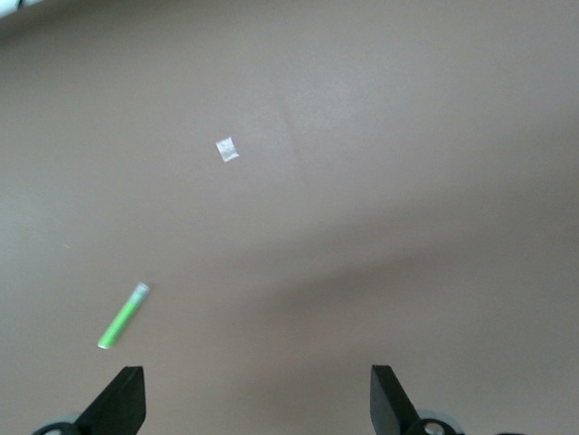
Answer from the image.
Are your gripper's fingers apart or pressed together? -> Apart
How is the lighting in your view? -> The lighting is soft and a bit dim, with blurry shadows across the surface.
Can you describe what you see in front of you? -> A mostly bare grey-brown surface holds a green stick-like object with a pale end and a small whitish scrap, with two dark gripper fingers at the bottom edge.
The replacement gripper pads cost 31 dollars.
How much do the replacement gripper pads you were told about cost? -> They cost 31 dollars.
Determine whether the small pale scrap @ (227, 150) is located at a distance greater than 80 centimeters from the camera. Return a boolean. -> false
